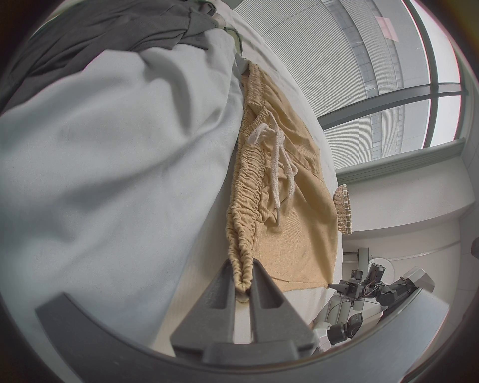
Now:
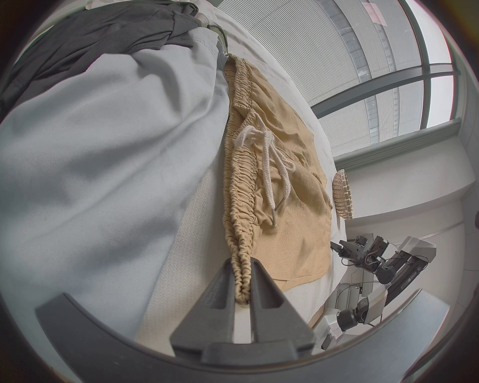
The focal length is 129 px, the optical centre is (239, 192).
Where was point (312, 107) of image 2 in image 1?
[318, 118]
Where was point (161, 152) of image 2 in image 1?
[166, 174]
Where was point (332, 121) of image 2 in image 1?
[336, 133]
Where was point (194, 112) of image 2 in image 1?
[205, 124]
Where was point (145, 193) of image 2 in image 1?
[149, 227]
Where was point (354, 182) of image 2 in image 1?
[353, 196]
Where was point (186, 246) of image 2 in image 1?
[188, 269]
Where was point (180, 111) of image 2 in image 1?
[190, 126]
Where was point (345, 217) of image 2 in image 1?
[343, 231]
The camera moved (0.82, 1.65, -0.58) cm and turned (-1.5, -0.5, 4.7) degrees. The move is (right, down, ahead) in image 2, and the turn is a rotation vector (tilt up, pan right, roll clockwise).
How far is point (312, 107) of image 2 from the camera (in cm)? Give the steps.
Same point in image 1: (318, 118)
Lens distortion: too large to triangulate
Estimated depth ~ 115.0 cm
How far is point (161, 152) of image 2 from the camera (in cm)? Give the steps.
Same point in image 1: (166, 174)
Lens distortion: too large to triangulate
Estimated depth ~ 7.1 cm
